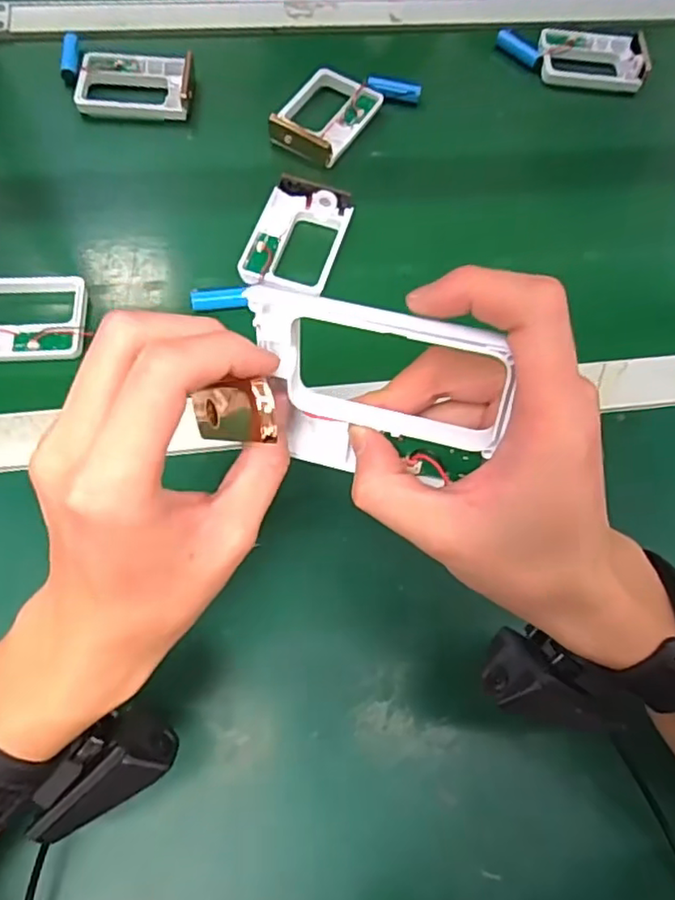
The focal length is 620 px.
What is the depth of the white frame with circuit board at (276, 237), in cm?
48.8
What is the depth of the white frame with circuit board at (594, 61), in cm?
61.9
